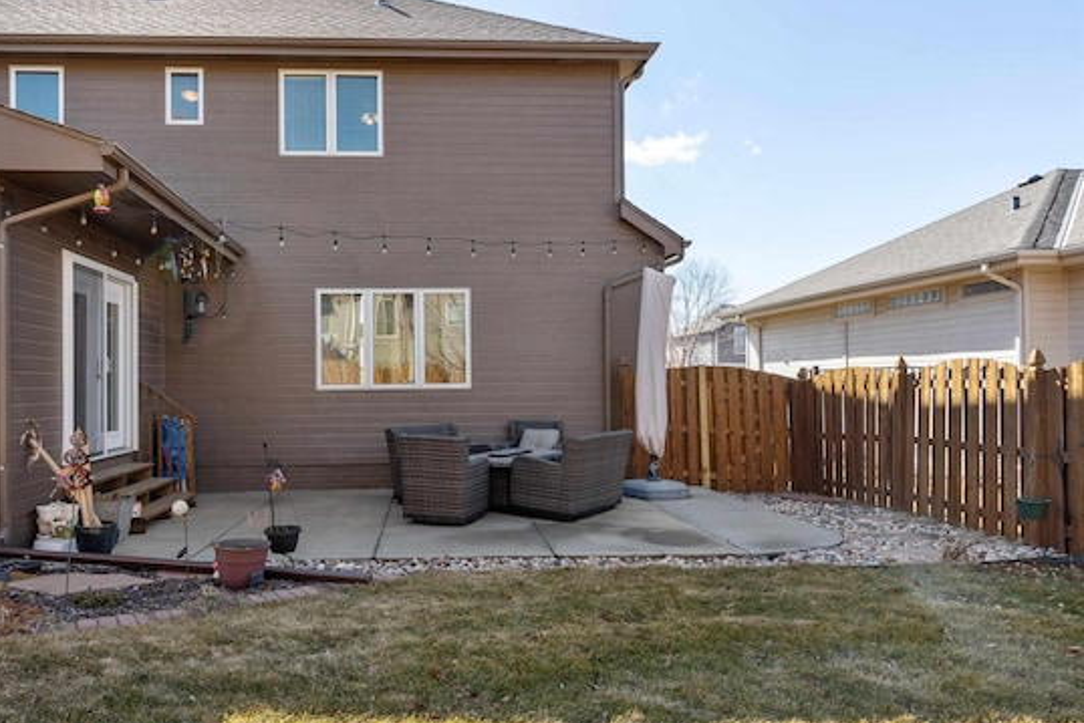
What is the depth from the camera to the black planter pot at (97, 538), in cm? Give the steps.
Edges: (75, 538), (117, 538)
True size across the view: about 30.1 cm
Size in the image = 117 - 75 = 42 px
Focal length: about 760 px
Depth = focal length * true size / size in the image = 760 * 30.1 / 42 = 544.7 cm
